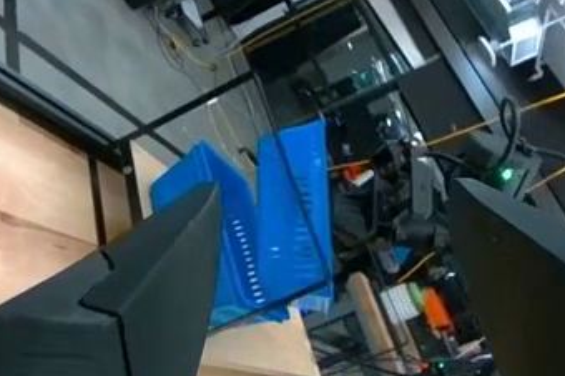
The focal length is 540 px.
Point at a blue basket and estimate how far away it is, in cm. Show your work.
Location: (293, 262)
Edges: (290, 128), (296, 291)
Span in pixels = √((296 − 290)² + (291 − 128)²) = 163 px
Real span ≈ 11.8 cm
Distance from the camera = focal length × real span ÷ span in pixels = 540 × 11.8 ÷ 163 = 39.1 cm
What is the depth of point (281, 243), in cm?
39.3
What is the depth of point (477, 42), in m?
4.735
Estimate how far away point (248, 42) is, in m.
5.088
